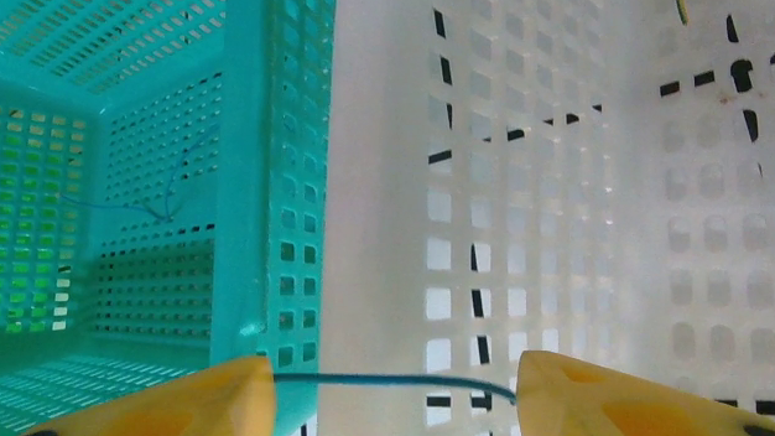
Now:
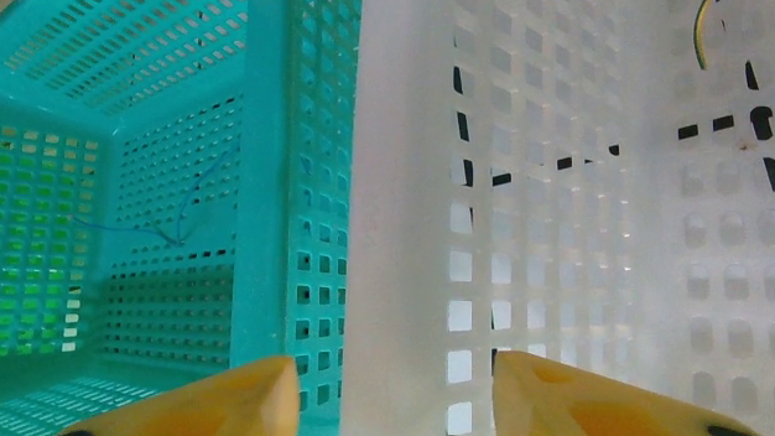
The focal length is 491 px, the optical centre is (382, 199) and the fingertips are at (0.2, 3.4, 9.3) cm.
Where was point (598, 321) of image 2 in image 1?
[580, 271]
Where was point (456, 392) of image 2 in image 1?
[434, 328]
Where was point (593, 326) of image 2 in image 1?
[575, 275]
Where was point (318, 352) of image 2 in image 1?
[304, 310]
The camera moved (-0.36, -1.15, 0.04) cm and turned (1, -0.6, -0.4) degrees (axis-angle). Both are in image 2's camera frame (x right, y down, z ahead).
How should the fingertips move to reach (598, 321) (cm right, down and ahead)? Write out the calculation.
Same point in image 1: (580, 271)
Lens distortion: small
Without the rotation = (580, 271) rotated by (-1, 0.6, 0.4) degrees = (586, 282)
Disparity in y = 282 - 321 = -39 px
Pixels from centre = 282 - 199 = 83 px
Depth = (focal length × move down - pixels from centre × move ahead) / disparity = (491 × (-1.15) - 83 × 0.04) / (-39) = (-564.65 - 3.32) / (-39) = -567.97 / (-39) = 14.6 cm
Right of the camera = (x - centre x) × depth / focal length = (598 - 382) × 14.6 / 491 = 6.4 cm
Down from the camera = (y - centre y) × depth / focal length = (321 - 199) × 14.6 / 491 = 3.6 cm
Offset = (right, down, depth) - fingertips = (6.4, 3.6, 14.6) - (0.2, 3.4, 9.3) = (6.2, 0.2, 5.3) cm
If I closed now, would that point be between the fingertips? no
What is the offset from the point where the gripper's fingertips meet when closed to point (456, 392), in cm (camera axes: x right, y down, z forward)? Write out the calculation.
Same point in image 1: (434, 328)
Lens distortion: small
Without the rotation = (434, 328) rotated by (-1, 0.6, 0.4) degrees = (439, 338)
Disparity in y = 338 - 392 = -54 px
Pixels from centre = 338 - 199 = 139 px
Depth = (focal length × move down - pixels from centre × move ahead) / disparity = (491 × (-1.15) - 139 × 0.04) / (-54) = (-564.65 - 5.56) / (-54) = -570.21 / (-54) = 10.6 cm
Right of the camera = (x - centre x) × depth / focal length = (456 - 382) × 10.6 / 491 = 1.6 cm
Down from the camera = (y - centre y) × depth / focal length = (392 - 199) × 10.6 / 491 = 4.2 cm
Offset = (right, down, depth) - fingertips = (1.6, 4.2, 10.6) - (0.2, 3.4, 9.3) = (1.4, 0.8, 1.3) cm
If I closed now, would that point be between the fingertips? maybe
